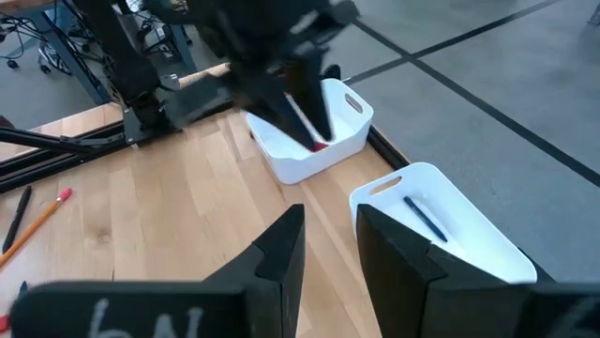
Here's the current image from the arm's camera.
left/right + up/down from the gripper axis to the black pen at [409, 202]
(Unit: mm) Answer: Right by 162 mm and down by 164 mm
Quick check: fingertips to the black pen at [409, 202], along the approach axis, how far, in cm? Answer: About 33.5 cm
